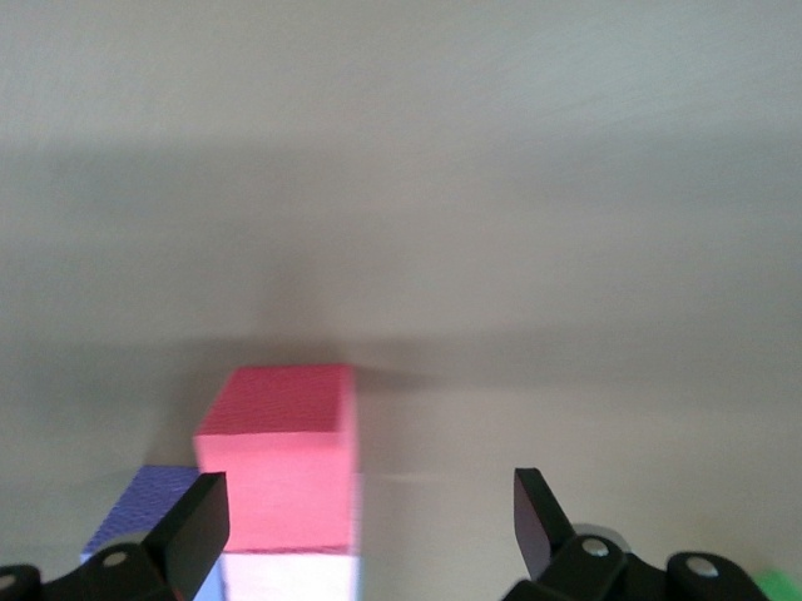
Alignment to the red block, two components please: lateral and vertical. The lateral and vertical move bringing the gripper in line with the red block is 1.6 in left and 0.1 in up.
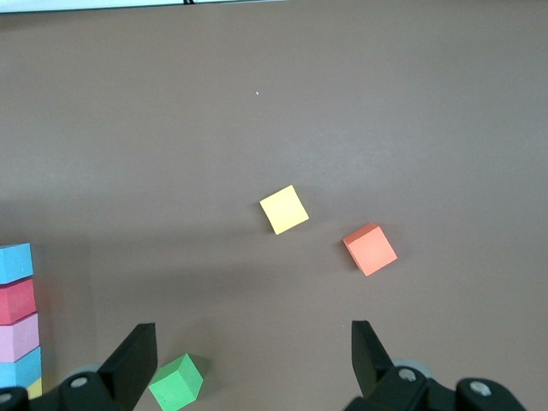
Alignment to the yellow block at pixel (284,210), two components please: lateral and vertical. The lateral and vertical move bringing the gripper in line with the yellow block at pixel (284,210) is 1.1 in right and 0.4 in up.
